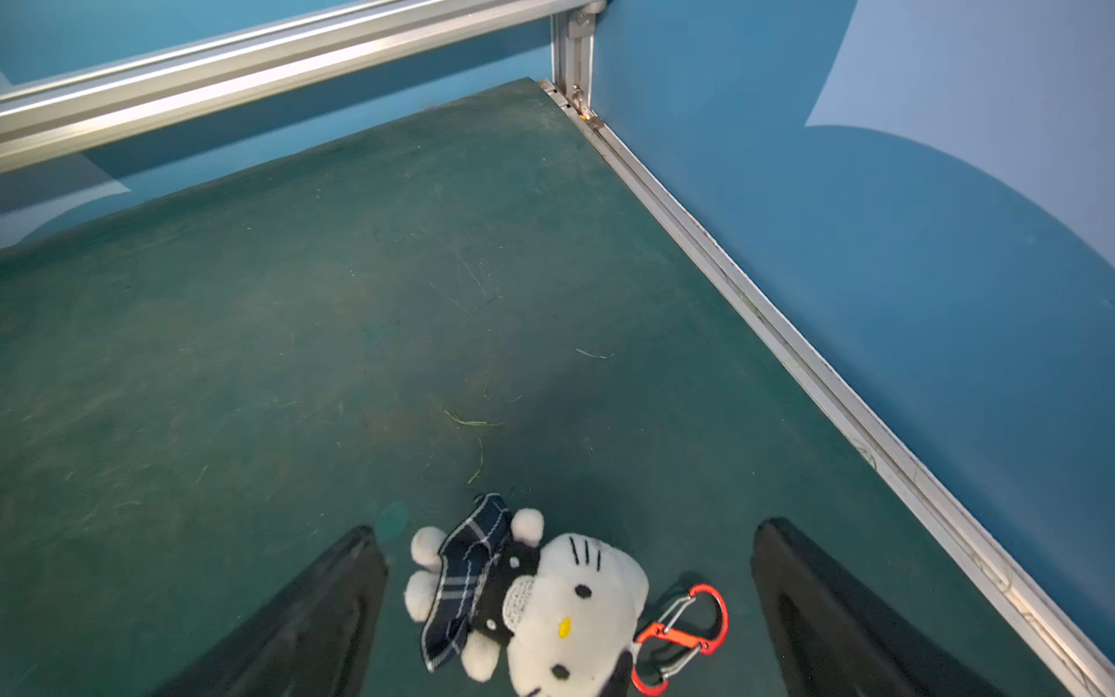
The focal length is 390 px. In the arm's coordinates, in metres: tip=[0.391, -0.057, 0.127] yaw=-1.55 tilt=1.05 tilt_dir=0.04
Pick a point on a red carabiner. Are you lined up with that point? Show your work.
Red carabiner: pixel (659, 630)
Spot straight below the gripper: (573, 574)
Offset right in the picture ≈ 0.041 m
Offset up in the picture ≈ -0.019 m
Picture right, in the arm's axes = (cos(yaw), sin(yaw)) = (cos(-1.55), sin(-1.55)) = (0.021, -1.000)
Picture up, in the arm's axes = (-sin(yaw), cos(yaw)) = (1.000, 0.021)
Move = offset right * picture right + offset up * picture up = 0.041 * (0.021, -1.000) + (-0.019) * (1.000, 0.021) = (-0.018, -0.041) m
Goal = tip + move = (0.391, -0.057) + (-0.018, -0.041) = (0.373, -0.098) m
Length of the move = sqrt((-0.018)^2 + (-0.041)^2) = 0.045 m
Lined up (within 0.02 m)? 0.045 >= 0.02, so no
